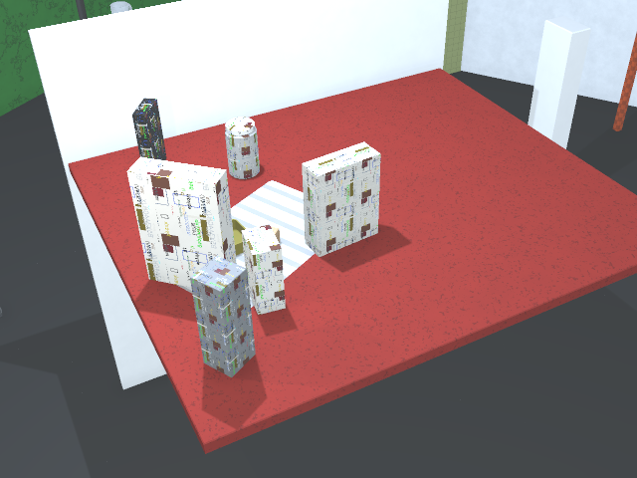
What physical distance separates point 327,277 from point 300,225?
20.6 centimetres

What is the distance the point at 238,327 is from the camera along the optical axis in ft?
4.61

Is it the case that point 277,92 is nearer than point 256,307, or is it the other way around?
point 256,307

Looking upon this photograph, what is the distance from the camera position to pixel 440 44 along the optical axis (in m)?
2.47

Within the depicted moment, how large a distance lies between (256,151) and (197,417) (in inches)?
32.27

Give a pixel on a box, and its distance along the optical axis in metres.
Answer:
(264, 269), 1.519 metres

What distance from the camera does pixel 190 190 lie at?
1493 millimetres

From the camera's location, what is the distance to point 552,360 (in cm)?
271.6

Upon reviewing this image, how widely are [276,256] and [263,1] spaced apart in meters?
0.91

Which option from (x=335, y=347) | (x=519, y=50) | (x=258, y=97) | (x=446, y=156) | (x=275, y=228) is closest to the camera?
(x=335, y=347)

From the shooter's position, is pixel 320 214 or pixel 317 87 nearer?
pixel 320 214

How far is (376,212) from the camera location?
1.76 m

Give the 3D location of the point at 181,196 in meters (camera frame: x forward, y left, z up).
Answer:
(1.510, 0.274, 0.085)

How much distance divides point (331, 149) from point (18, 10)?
2866 millimetres

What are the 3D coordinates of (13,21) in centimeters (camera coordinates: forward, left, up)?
(417.7, 169.1, 120.6)

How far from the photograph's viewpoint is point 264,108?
7.508ft

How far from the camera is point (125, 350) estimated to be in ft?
8.38

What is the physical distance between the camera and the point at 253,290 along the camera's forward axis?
1575mm
